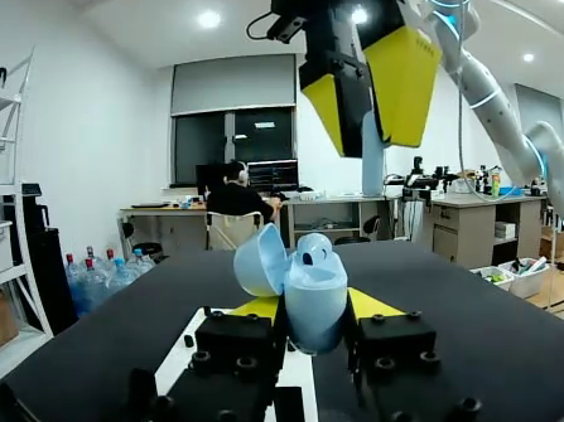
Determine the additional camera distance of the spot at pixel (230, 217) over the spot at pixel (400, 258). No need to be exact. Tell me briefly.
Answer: Around 127 cm, I think.
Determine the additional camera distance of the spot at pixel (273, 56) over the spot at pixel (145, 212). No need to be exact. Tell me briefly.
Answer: Around 49 cm, I think.
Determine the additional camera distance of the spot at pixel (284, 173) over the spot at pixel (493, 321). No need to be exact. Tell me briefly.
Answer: Around 267 cm, I think.
